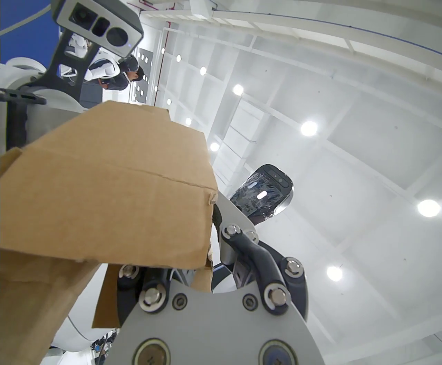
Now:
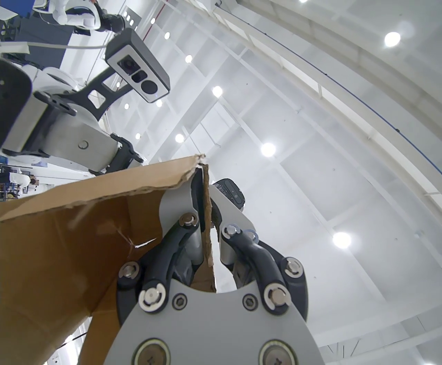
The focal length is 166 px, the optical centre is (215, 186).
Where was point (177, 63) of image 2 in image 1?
[194, 79]
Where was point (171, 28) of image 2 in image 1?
[180, 50]
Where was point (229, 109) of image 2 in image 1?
[254, 102]
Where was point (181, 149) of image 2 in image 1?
[218, 156]
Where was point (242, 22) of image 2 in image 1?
[243, 14]
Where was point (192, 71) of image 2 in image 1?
[209, 81]
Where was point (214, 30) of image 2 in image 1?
[218, 34]
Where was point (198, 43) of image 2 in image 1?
[207, 53]
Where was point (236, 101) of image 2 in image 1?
[259, 91]
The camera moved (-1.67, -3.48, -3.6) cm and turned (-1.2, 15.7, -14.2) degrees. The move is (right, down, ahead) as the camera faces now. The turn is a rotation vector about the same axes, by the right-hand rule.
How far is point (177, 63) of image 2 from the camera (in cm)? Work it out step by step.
Match in image 1: (194, 79)
Lens distortion: too large to triangulate
Depth ~ 662.8 cm
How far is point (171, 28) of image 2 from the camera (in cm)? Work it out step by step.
Match in image 1: (180, 50)
Lens distortion: too large to triangulate
Depth ~ 670.5 cm
